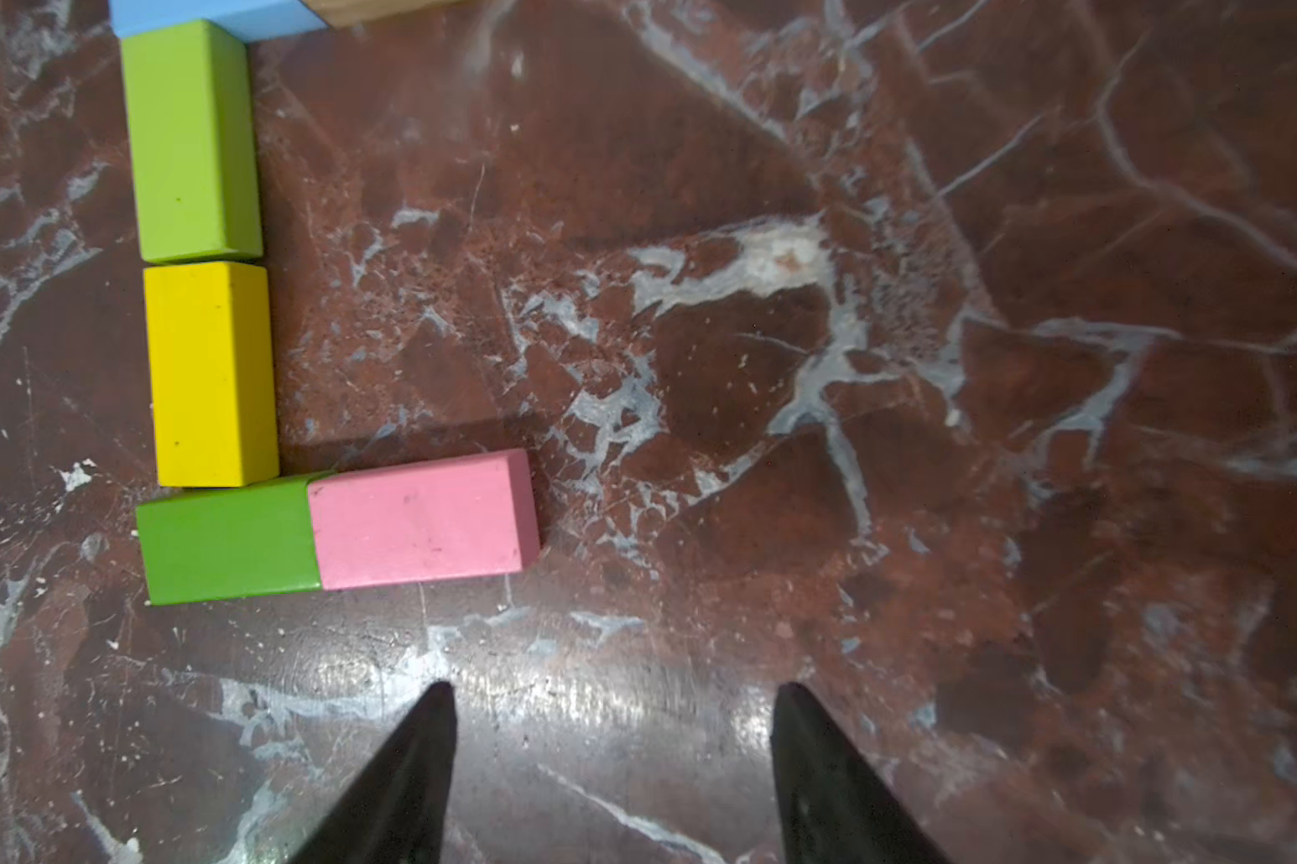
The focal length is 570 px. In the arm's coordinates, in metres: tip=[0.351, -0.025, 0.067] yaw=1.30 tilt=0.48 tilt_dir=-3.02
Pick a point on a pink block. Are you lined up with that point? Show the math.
Pink block: at (425, 516)
Spot straight below the gripper: (659, 574)
Offset right in the image ≈ -0.061 m
Offset up in the image ≈ 0.015 m
Image right, in the arm's axes = (cos(yaw), sin(yaw)) = (cos(1.30), sin(1.30)) = (0.267, 0.964)
Image up, in the arm's axes = (-sin(yaw), cos(yaw)) = (-0.964, 0.267)
Move = offset right × image right + offset up × image up = -0.061 × (0.267, 0.964) + 0.015 × (-0.964, 0.267) = (-0.031, -0.055) m
Goal = tip + move = (0.351, -0.025) + (-0.031, -0.055) = (0.320, -0.080) m
Length of the move = √((-0.031)² + (-0.055)²) = 0.063 m
Lined up (within 0.02 m)? 0.063 ≥ 0.02, so no
